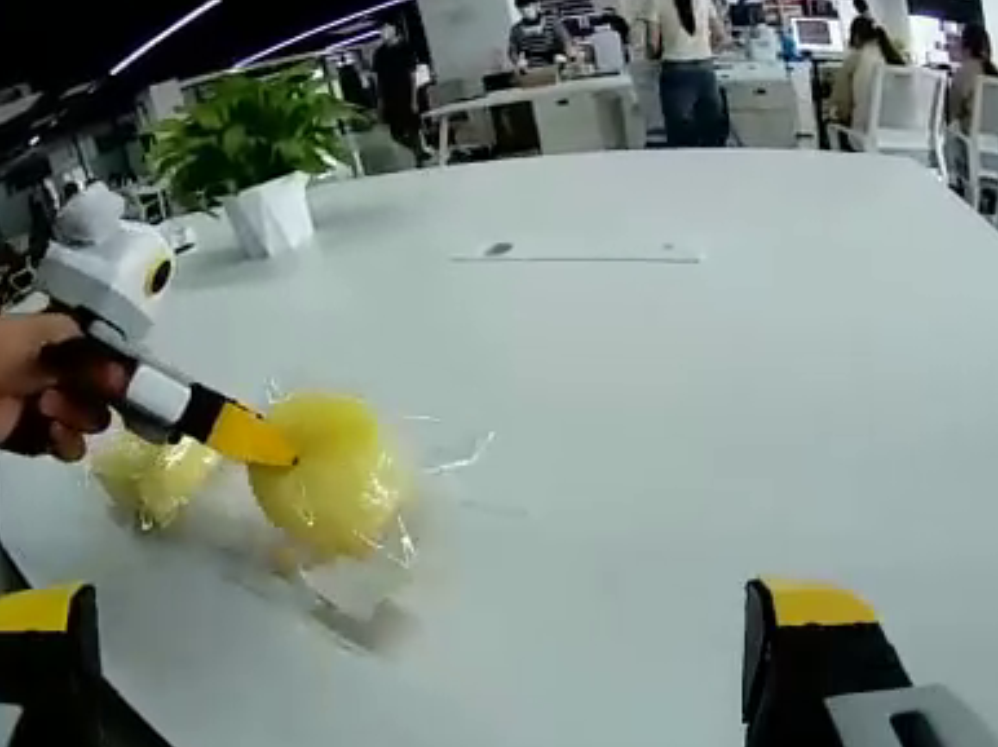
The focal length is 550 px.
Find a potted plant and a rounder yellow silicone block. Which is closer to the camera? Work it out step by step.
Potted plant: at (244, 153), depth ≈ 79.4 cm
Rounder yellow silicone block: at (334, 502), depth ≈ 26.7 cm
Compare the depths: 26.7 < 79.4
Closer: rounder yellow silicone block
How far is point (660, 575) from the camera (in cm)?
22.5
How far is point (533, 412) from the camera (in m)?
0.367
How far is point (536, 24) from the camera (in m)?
3.663
